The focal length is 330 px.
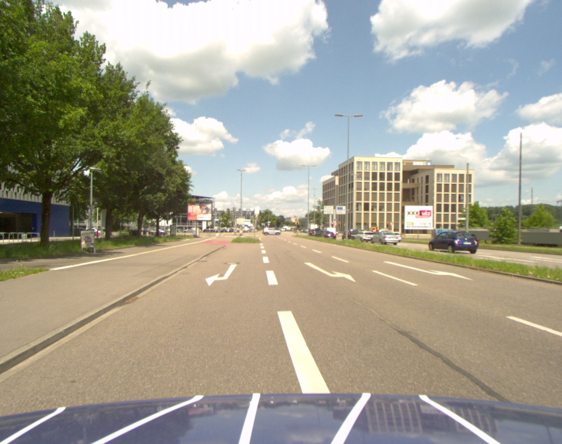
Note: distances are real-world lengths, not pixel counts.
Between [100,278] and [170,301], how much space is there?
145 inches

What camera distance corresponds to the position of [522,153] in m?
34.5

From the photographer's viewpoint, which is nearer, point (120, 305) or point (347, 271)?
point (120, 305)

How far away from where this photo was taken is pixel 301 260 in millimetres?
16481

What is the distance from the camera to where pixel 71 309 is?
6.09 meters

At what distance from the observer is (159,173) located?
112 ft

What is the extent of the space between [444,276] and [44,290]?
38.4 feet

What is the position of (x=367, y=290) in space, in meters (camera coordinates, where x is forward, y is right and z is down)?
(8.51, 2.17, 1.76)

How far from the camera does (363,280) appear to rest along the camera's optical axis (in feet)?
33.5

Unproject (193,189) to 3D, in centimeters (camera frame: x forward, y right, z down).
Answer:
(5040, -1399, -503)

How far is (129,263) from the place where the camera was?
44.7 feet

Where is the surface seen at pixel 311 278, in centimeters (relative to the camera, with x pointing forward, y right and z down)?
(1052, 92, 183)

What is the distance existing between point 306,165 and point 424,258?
41494mm

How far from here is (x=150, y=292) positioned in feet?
28.2

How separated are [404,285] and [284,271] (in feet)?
15.1

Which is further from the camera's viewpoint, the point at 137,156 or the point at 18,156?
the point at 137,156

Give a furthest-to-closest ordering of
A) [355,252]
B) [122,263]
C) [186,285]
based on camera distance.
[355,252] → [122,263] → [186,285]

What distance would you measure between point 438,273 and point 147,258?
1290cm

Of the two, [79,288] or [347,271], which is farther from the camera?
[347,271]

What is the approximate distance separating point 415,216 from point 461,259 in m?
49.1

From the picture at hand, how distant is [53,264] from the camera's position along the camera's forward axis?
12.2 m

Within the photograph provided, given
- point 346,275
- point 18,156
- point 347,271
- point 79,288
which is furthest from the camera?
point 18,156

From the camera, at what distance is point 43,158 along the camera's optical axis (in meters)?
18.0
